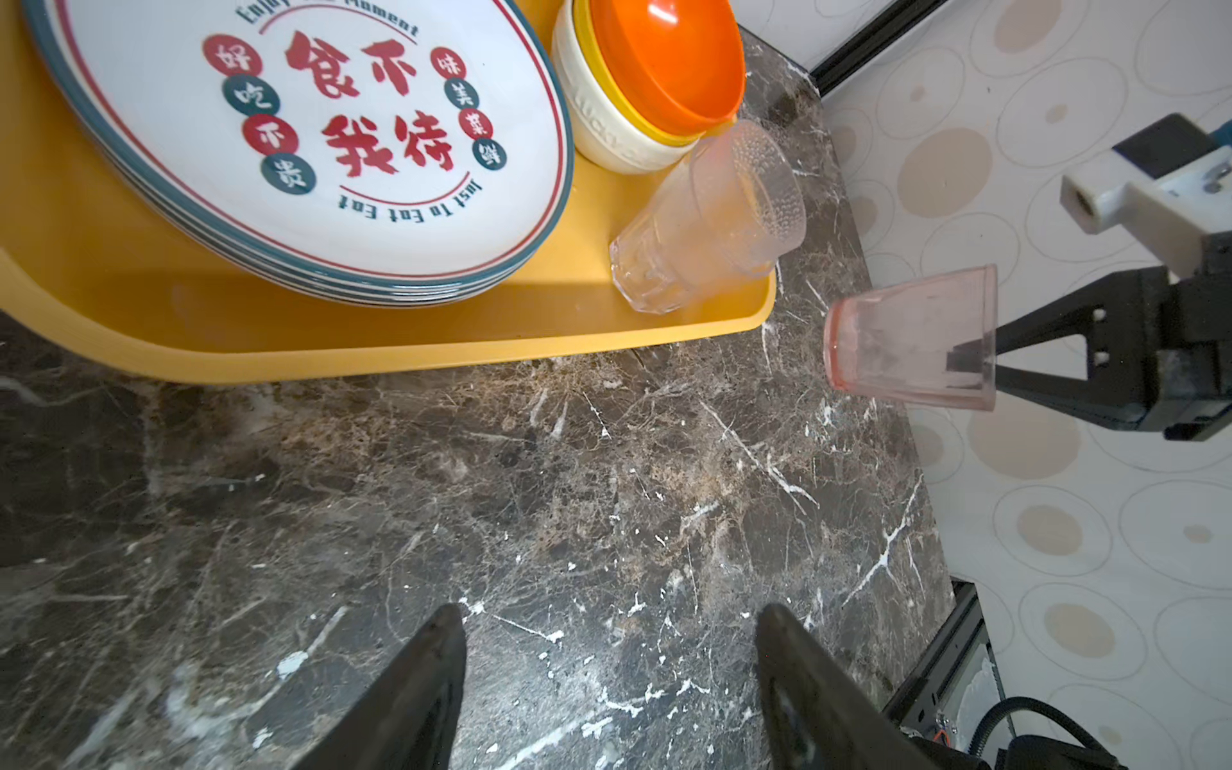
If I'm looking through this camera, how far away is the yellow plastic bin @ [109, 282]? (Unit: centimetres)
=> 15.7
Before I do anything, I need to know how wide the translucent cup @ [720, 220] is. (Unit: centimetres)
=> 7.7
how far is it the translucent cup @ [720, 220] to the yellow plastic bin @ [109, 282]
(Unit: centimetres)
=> 25.9
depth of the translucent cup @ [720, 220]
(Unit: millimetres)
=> 233
